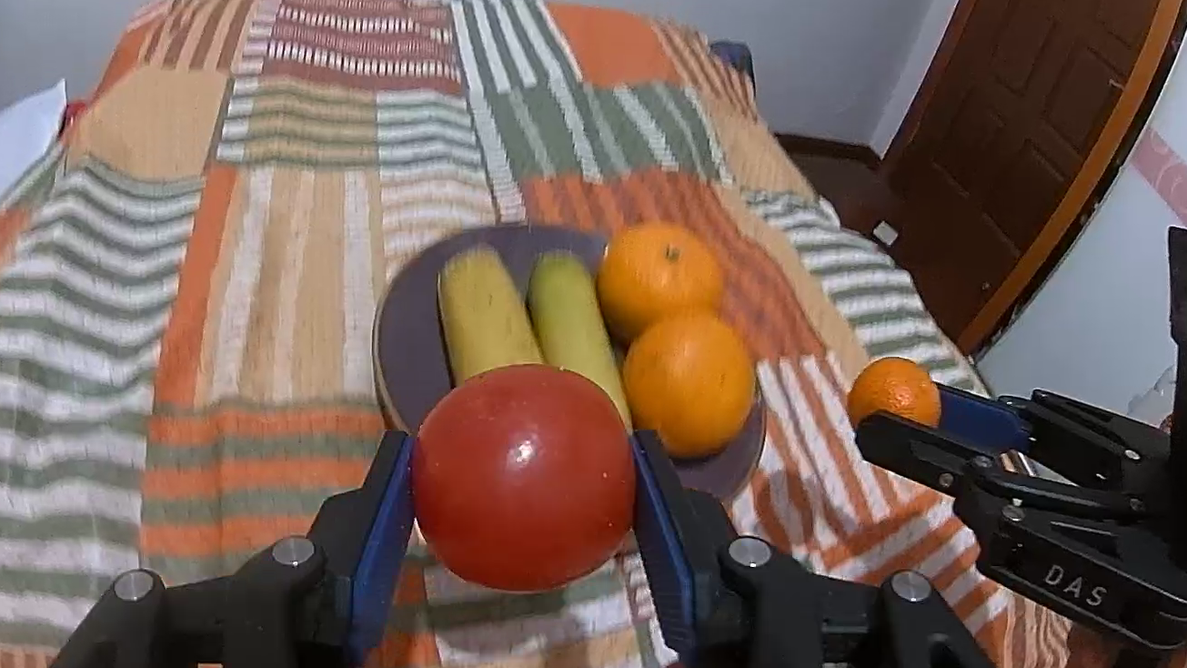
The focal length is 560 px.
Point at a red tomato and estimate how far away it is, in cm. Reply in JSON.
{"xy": [520, 461], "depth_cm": 9.5}
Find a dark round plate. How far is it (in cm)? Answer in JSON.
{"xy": [414, 379], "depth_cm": 22.7}
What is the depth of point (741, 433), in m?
0.25
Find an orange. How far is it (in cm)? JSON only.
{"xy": [687, 375], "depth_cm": 22.1}
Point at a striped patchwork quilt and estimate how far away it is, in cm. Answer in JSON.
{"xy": [131, 370], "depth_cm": 21.0}
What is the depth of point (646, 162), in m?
0.41
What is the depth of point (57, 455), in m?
0.17
